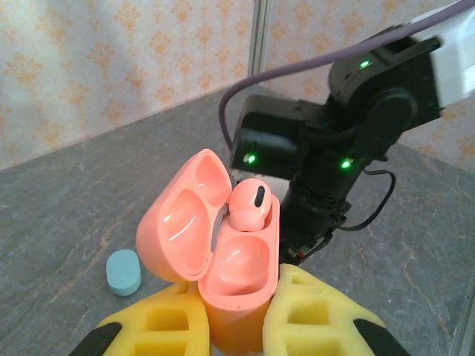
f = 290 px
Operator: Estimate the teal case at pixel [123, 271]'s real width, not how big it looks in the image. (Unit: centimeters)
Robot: Around 4.3 cm across.
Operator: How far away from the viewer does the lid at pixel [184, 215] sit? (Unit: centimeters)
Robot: 8.2 cm.
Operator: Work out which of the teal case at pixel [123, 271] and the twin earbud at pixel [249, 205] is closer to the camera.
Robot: The twin earbud, I think.
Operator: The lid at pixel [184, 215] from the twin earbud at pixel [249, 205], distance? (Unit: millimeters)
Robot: I get 24 mm.
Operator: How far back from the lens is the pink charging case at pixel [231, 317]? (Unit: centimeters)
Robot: That's 6.9 cm.
